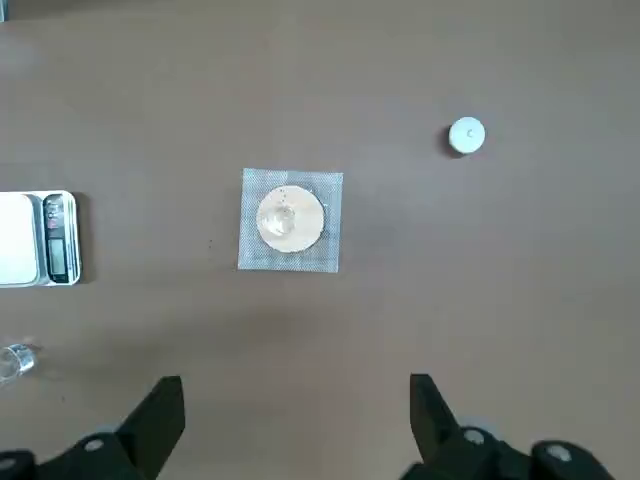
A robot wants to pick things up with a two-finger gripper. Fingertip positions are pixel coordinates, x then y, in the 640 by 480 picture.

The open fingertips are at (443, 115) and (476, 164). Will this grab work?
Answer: Yes

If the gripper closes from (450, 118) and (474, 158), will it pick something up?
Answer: Yes

